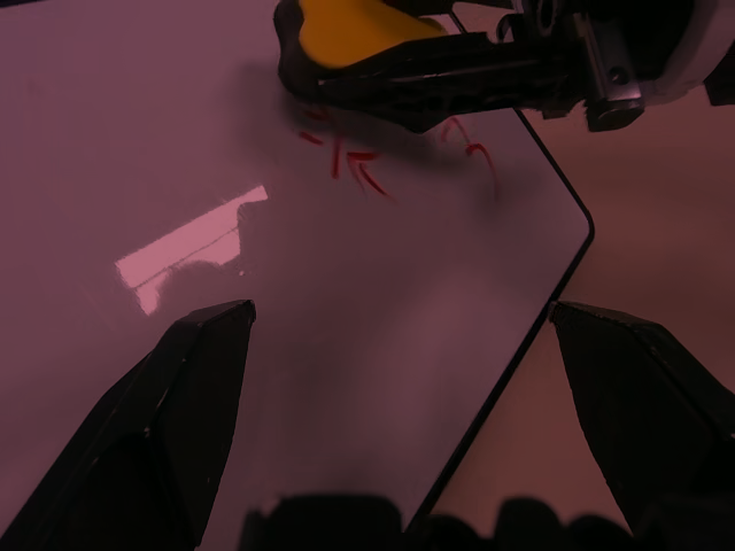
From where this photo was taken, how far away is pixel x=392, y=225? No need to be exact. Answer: around 0.17 meters
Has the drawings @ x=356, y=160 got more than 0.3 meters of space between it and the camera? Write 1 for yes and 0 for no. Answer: 0
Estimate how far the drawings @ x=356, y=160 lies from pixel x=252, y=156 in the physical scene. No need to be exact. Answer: around 0.04 meters
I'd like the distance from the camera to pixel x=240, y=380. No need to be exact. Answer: around 0.10 meters
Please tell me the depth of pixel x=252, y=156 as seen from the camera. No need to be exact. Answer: around 0.16 meters
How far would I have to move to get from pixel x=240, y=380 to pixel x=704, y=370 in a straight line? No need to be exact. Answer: around 0.08 meters
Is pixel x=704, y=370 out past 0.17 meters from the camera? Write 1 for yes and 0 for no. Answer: 0
